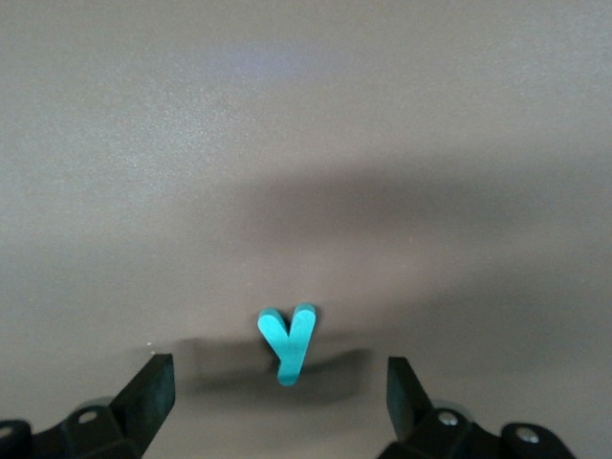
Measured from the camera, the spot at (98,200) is 15 cm away.
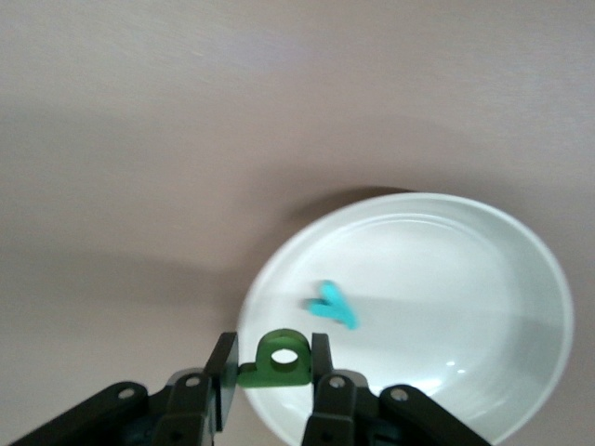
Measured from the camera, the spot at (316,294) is 22 cm away.
